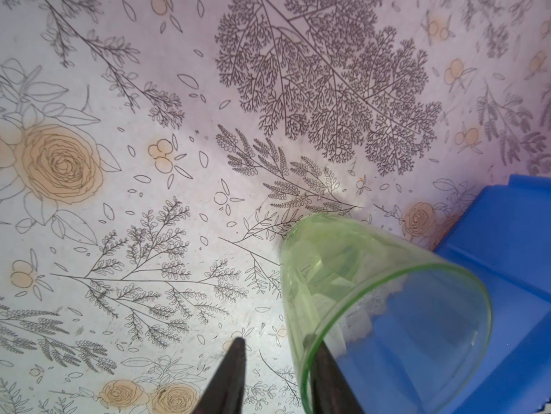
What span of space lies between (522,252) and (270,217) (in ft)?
0.52

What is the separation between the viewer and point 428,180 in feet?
0.58

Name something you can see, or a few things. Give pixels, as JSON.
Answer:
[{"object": "green see-through glass cup", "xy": [370, 304]}]

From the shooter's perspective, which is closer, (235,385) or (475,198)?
(235,385)

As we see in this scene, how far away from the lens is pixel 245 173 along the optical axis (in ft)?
0.49

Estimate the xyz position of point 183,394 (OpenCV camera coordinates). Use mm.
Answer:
(-76, 145, 186)

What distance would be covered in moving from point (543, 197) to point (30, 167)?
0.31 metres

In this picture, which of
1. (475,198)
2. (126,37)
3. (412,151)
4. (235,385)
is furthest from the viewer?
(475,198)

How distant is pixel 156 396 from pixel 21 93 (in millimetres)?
206

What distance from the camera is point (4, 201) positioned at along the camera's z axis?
0.420 feet

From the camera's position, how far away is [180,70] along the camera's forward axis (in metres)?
0.13

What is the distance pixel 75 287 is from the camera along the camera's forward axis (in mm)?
147

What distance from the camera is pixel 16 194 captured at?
128mm

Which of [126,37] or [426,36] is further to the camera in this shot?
[426,36]

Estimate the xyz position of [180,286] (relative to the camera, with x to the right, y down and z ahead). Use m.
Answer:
(-0.066, 0.052, 0.160)

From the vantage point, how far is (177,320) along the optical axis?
16.7 centimetres

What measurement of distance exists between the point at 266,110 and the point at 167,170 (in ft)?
0.22

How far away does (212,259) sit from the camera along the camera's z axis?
0.523ft
